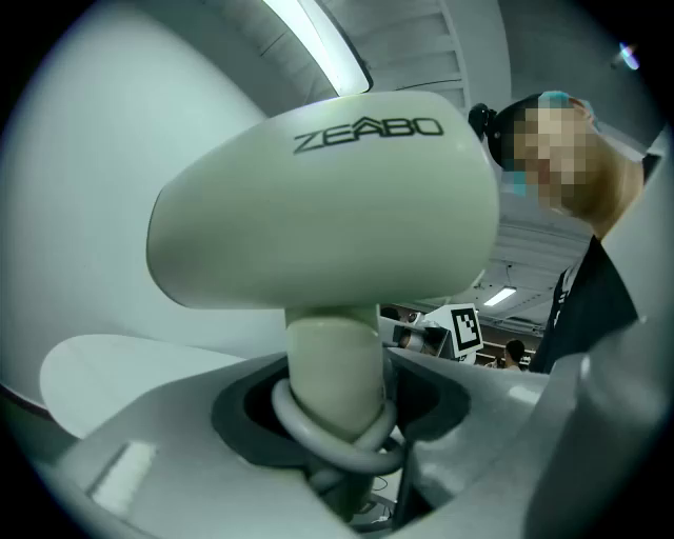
> Camera-wise, pixel (220,331) or pixel (317,328), which is closer?
Pixel (317,328), by the look of it.
> Camera-wise, pixel (334,313) or pixel (228,315), which is closer?
Pixel (334,313), by the look of it.
> Camera-wise, pixel (242,342) or pixel (434,364), which is closer?
Pixel (434,364), by the look of it.
